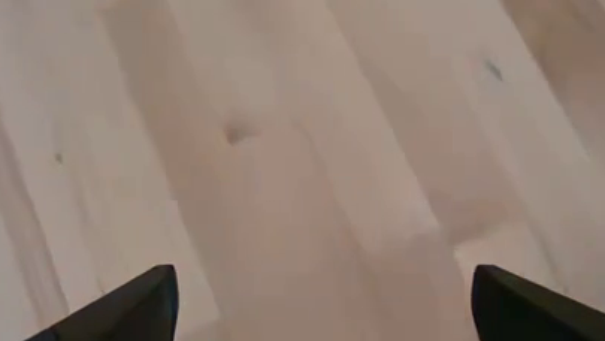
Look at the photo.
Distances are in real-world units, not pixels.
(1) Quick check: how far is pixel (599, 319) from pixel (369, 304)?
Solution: roughly 8.3 inches
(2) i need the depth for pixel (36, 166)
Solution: Estimated at 13.1 inches.
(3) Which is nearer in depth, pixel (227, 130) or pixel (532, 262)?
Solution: Should be pixel (532, 262).
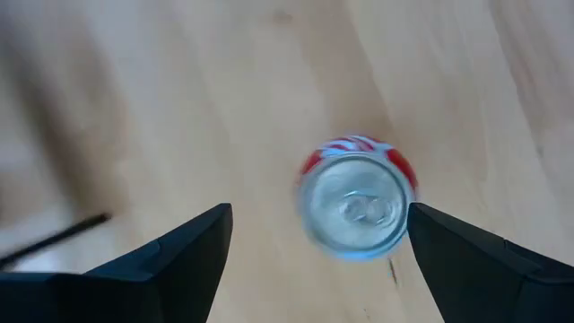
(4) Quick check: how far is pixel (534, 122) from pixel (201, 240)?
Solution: roughly 10.0 inches
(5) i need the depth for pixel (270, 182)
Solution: Estimated at 10.6 inches.
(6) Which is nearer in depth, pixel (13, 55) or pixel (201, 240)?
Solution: Should be pixel (201, 240).
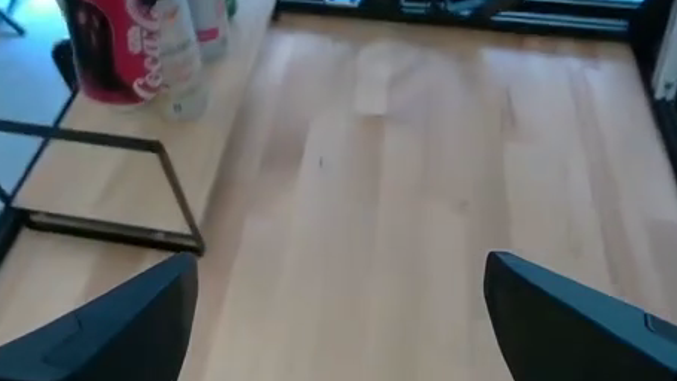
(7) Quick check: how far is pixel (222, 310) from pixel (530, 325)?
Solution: roughly 16.0 inches
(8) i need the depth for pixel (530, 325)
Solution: Estimated at 3.6 inches.
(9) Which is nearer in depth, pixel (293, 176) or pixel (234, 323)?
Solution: Should be pixel (234, 323).
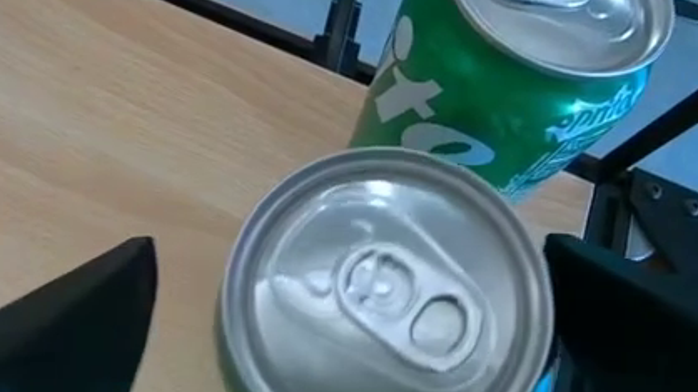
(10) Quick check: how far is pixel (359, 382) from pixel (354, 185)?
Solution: roughly 1.4 inches
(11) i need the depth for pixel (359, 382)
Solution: Estimated at 3.5 inches.
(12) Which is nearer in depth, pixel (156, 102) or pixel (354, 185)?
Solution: Should be pixel (354, 185).
